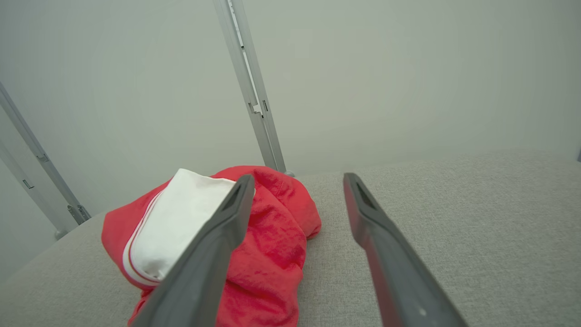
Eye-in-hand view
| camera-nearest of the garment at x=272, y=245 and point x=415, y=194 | the garment at x=272, y=245 |
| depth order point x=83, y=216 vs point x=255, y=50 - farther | point x=83, y=216 |
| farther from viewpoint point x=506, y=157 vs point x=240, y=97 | point x=240, y=97 |
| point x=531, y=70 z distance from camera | 570 mm |
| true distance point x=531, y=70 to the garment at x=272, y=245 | 818 mm |
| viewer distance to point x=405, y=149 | 717 mm |
